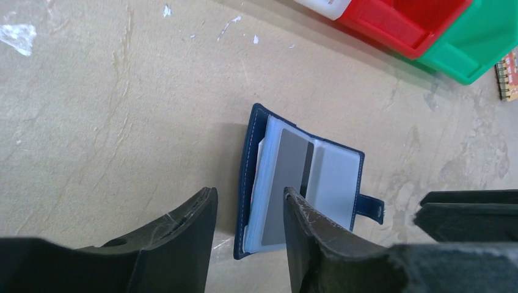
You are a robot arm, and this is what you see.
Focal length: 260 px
the card holder near (368,206) forward separation from the jaw tips along the tool axis: 0.054m
the card holder near (368,206) lateral position vs fingertips: right: 0.113m
